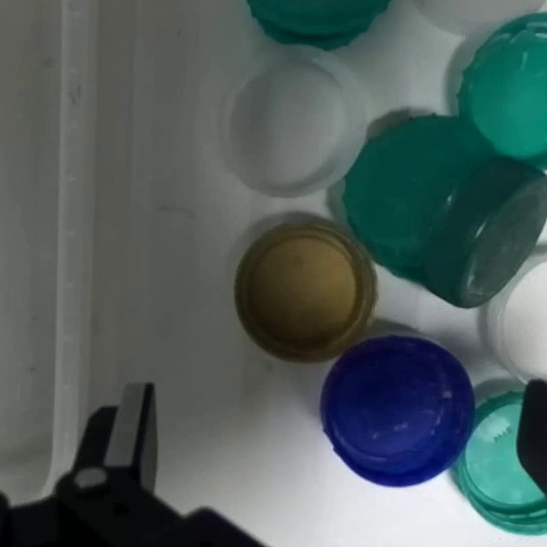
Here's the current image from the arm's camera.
What width must the gripper clear to close on the dark-blue bottle cap seen at x=398, y=410 in cm? Just the number.

4.3

Please tell me the depth of the brown cap seen at x=306, y=291 as seen from the camera. Use cm. Just the number.

20.7

Estimate the camera's range to the teal cap seen at x=502, y=467. Use cm. Just the number.

21.0

how far between the dark-blue bottle cap seen at x=398, y=410 and the teal cap seen at x=502, y=467
Use cm. Just the number.

3.8

